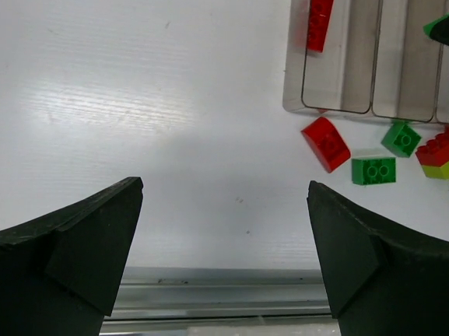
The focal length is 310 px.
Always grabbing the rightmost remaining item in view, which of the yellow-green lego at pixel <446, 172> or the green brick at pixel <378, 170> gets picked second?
the green brick
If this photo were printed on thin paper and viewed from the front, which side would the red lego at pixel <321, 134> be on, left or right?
right
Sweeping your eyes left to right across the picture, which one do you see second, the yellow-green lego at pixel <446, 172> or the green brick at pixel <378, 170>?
the yellow-green lego
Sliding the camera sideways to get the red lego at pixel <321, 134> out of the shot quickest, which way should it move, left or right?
left
